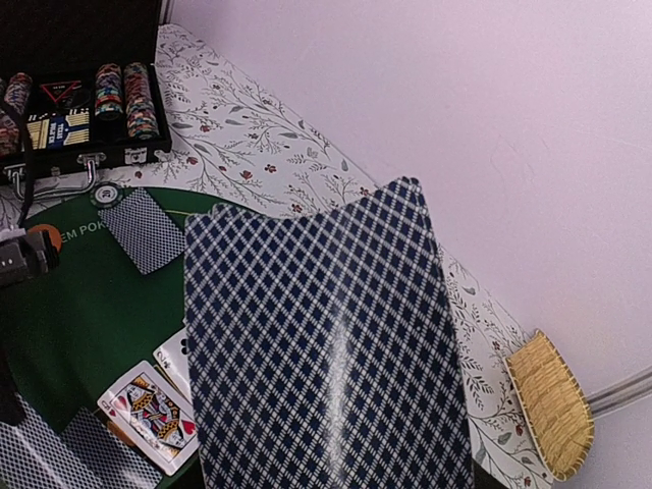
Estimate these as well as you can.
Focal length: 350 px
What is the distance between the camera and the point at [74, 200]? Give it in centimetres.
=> 31.1 centimeters from the camera.
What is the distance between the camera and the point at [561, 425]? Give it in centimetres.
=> 38.5 centimeters from the camera.
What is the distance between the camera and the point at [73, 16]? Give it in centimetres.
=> 34.0 centimeters from the camera.
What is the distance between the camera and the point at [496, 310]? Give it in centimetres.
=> 48.3 centimeters from the camera.
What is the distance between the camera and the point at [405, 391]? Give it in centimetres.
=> 6.7 centimeters from the camera.
